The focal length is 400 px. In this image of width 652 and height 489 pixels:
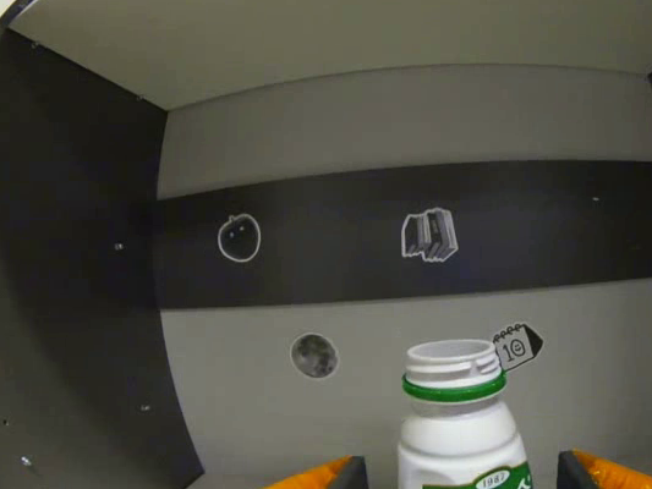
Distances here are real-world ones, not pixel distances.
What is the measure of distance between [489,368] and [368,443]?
0.729ft

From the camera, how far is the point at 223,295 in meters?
0.327

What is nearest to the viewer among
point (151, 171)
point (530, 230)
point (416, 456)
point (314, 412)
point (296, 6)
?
point (416, 456)

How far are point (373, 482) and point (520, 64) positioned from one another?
1.485 ft

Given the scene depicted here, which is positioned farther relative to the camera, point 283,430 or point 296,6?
point 283,430

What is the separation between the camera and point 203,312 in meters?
0.338

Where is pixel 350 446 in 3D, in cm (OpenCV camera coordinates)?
(0.9, 19.6, 29.9)

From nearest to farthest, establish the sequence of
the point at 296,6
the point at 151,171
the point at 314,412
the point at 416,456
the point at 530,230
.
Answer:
1. the point at 416,456
2. the point at 296,6
3. the point at 530,230
4. the point at 314,412
5. the point at 151,171

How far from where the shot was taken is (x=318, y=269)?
0.306 meters

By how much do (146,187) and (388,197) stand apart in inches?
9.54

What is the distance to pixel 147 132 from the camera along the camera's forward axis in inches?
14.17

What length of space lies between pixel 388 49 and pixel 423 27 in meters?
0.043

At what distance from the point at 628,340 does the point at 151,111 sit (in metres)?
0.512

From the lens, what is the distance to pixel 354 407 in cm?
29.7

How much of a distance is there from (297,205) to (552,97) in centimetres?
23.9

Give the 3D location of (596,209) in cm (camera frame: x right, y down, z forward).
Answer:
(20.9, -3.6, 25.4)

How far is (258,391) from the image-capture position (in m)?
0.322

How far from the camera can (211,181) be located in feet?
1.123

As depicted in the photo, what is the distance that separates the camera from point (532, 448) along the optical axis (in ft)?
0.826

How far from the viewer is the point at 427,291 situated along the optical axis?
282 millimetres

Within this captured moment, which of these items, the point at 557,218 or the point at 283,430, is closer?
the point at 557,218

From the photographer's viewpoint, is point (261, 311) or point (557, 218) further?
point (261, 311)

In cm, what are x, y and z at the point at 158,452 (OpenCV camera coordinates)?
(-18.1, 20.9, 30.2)
